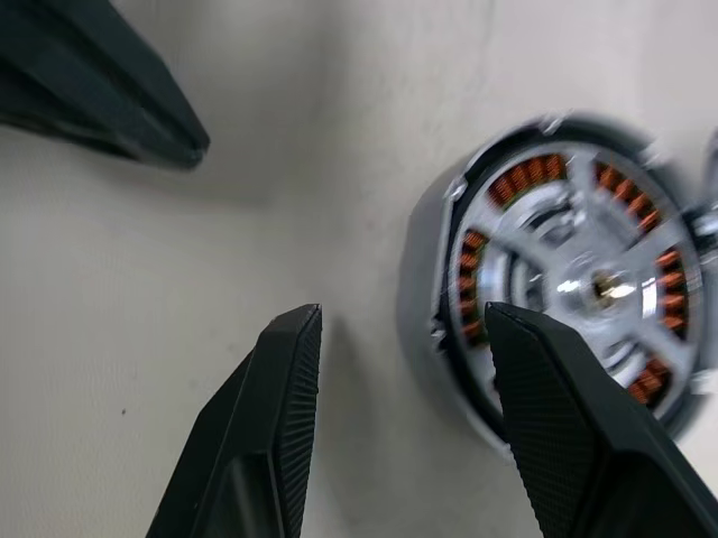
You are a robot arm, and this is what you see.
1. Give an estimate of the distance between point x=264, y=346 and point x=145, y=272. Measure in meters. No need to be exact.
0.05 meters
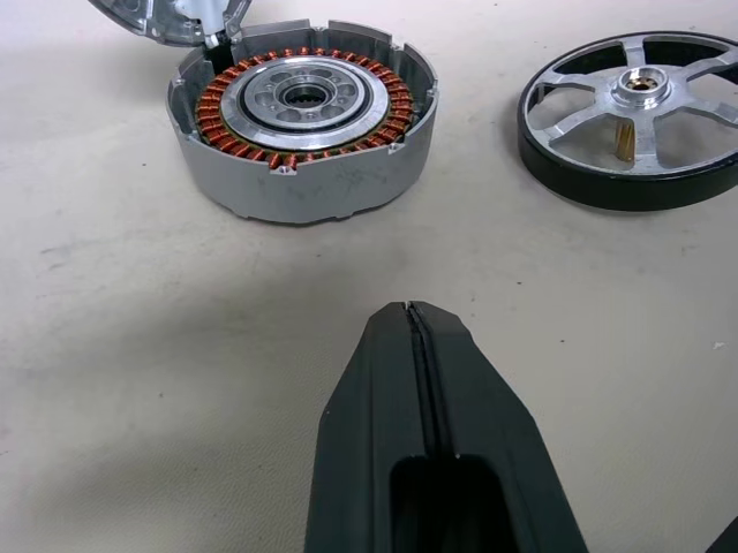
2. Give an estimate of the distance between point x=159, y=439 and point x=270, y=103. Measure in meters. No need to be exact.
0.11 meters
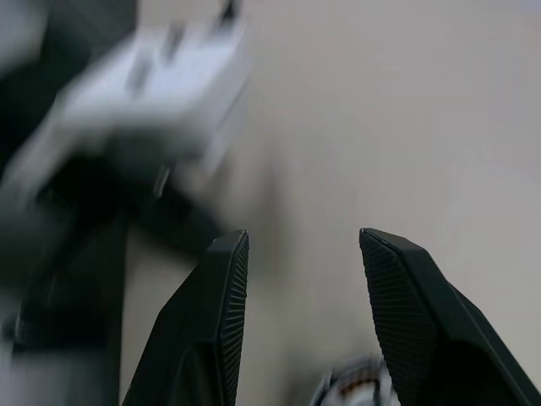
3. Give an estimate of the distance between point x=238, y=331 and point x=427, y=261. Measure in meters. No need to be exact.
0.04 meters
